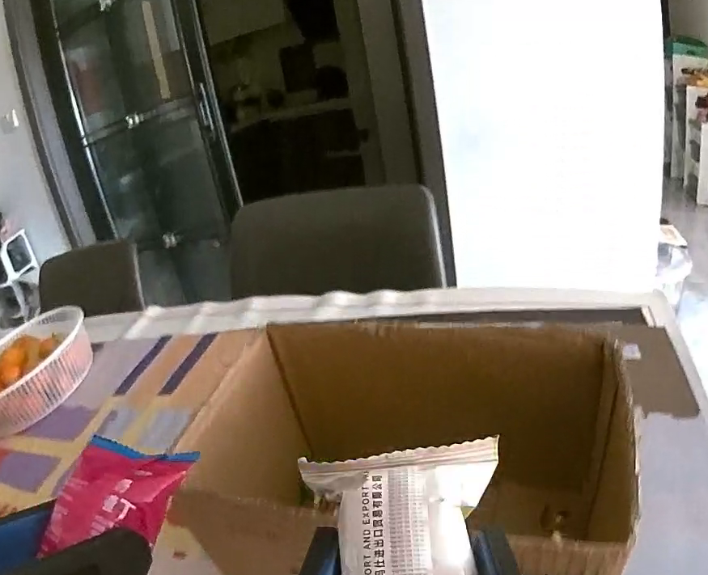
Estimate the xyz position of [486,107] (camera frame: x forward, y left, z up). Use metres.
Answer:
(1.216, -0.325, 0.485)

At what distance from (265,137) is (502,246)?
8.407 feet

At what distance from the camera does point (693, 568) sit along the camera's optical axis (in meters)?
0.242

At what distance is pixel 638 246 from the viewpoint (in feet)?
4.114

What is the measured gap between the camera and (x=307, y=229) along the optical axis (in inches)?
32.33

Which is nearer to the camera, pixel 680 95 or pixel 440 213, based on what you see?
pixel 440 213

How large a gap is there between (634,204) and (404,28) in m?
0.764

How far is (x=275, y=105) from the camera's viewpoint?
3604mm

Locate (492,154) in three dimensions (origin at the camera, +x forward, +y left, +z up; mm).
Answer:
(1272, -354, 367)

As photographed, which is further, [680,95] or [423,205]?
[680,95]

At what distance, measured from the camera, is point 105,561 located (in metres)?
0.105

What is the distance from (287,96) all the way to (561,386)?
3670 millimetres

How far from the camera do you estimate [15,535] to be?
0.119 m

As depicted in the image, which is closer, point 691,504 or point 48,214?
point 691,504

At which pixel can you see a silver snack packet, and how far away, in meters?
(406, 562), 0.088 meters

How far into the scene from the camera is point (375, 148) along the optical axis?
63.85 inches

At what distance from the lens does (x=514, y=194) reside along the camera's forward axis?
130.3cm
